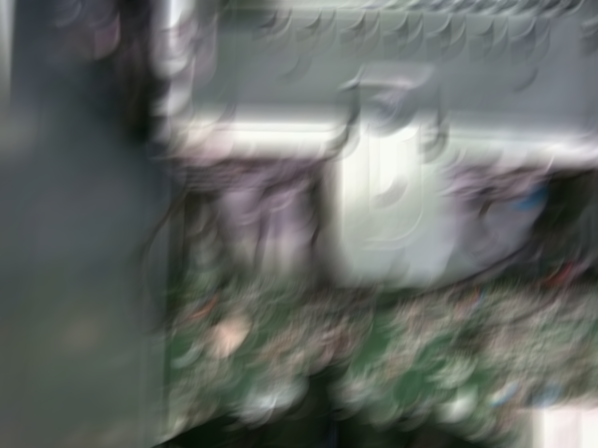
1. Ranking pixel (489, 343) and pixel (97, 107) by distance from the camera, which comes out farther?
pixel (489, 343)
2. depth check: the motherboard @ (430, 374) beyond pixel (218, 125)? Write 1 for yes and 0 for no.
1
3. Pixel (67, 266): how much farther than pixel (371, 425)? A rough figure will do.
35 mm
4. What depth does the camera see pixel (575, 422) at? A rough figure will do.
226 mm
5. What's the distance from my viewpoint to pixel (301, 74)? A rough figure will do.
159 mm
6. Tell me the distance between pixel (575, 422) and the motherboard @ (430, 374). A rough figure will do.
91 mm
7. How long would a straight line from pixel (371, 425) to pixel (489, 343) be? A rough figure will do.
170 mm
